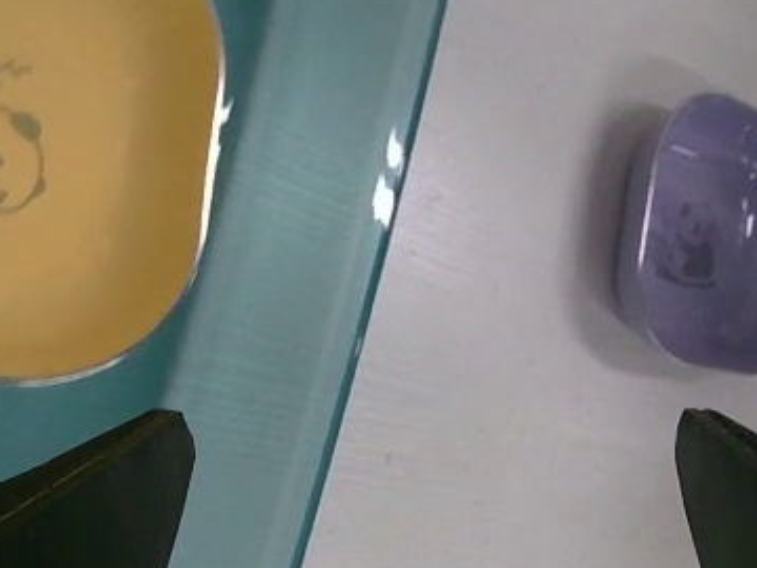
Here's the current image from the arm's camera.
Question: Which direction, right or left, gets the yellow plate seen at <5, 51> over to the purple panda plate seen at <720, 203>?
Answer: right

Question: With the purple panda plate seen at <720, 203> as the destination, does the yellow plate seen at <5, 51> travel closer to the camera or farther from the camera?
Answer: farther

